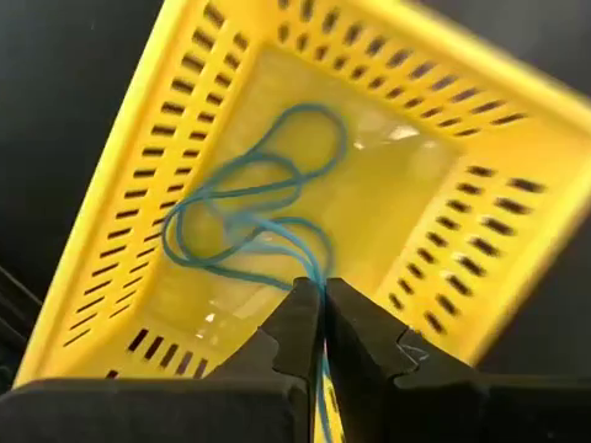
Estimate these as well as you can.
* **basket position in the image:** [405, 185]
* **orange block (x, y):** not in the image
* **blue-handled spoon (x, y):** not in frame
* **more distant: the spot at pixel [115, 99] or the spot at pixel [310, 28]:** spot at pixel [115, 99]
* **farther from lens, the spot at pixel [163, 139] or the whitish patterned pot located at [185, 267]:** not in this picture
